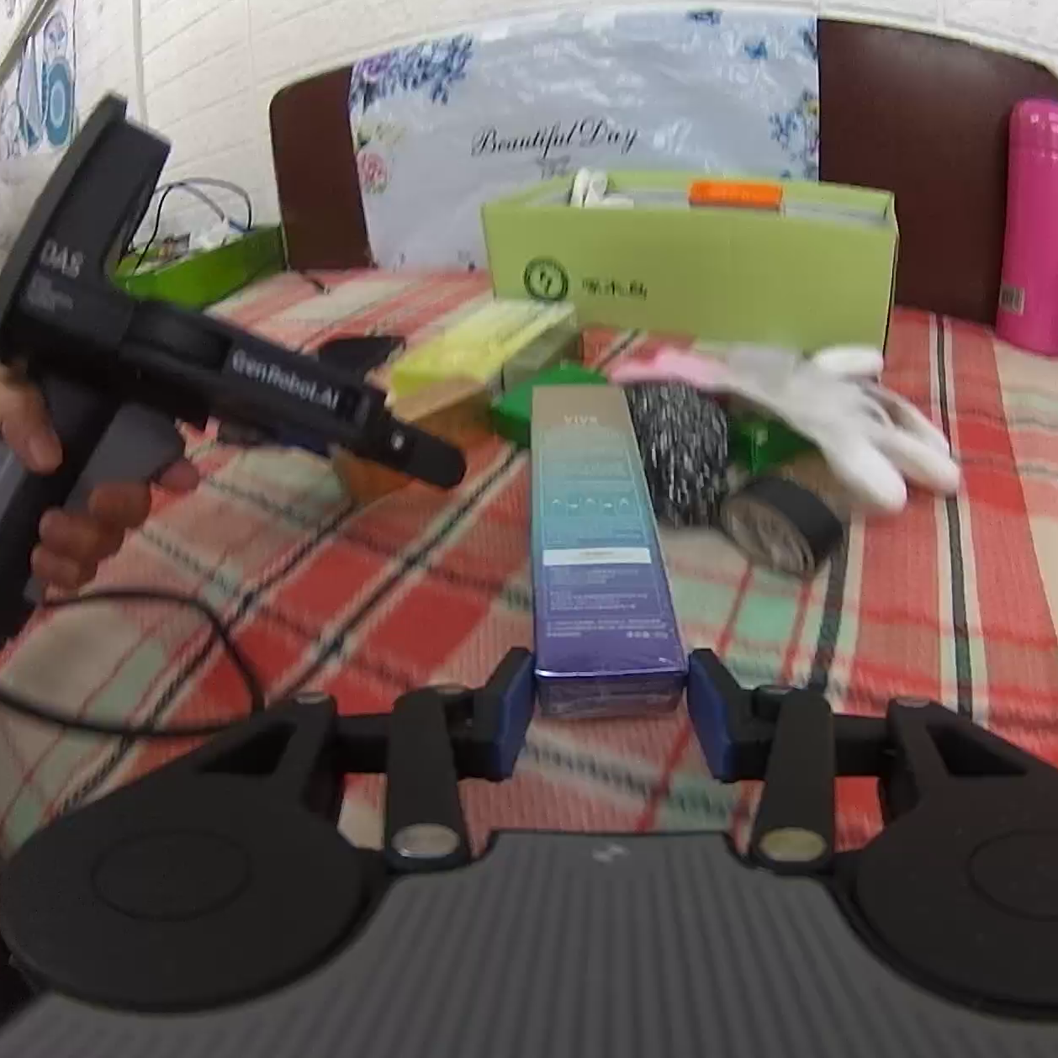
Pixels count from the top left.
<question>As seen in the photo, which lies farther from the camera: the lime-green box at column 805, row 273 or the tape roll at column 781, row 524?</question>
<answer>The lime-green box</answer>
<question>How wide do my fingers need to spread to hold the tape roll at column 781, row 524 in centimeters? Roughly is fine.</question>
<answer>4 cm</answer>
